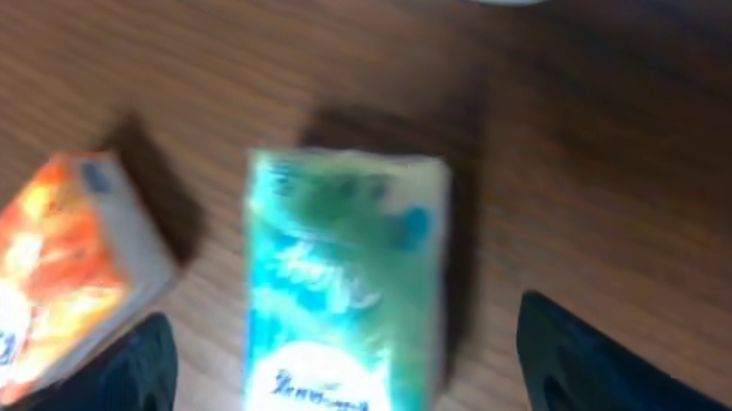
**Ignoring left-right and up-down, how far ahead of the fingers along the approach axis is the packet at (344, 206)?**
About 3.0 centimetres along the axis.

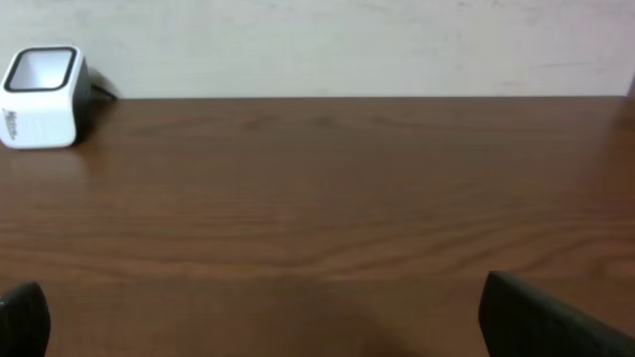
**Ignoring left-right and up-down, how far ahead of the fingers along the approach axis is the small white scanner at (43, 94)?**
About 37.8 centimetres along the axis.

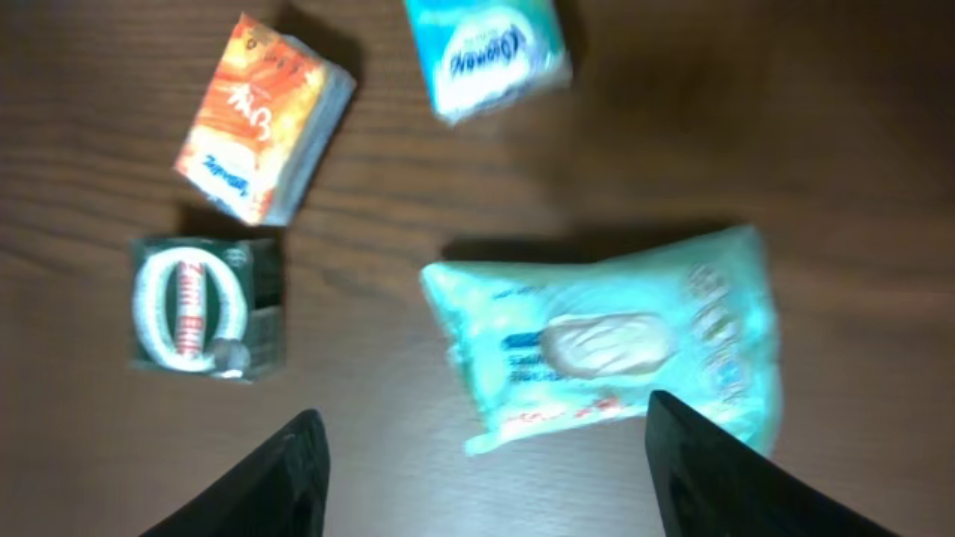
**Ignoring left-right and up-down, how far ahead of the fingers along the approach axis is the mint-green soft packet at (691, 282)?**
About 7.6 centimetres along the axis.

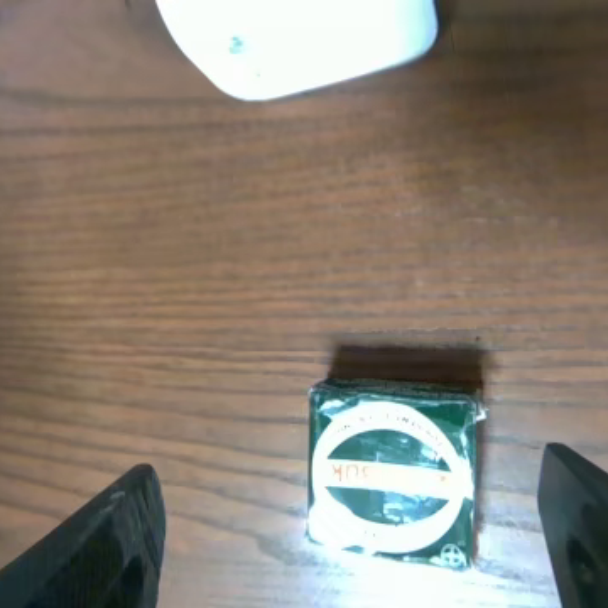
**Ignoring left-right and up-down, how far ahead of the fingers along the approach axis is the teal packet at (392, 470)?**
About 8.2 centimetres along the axis.

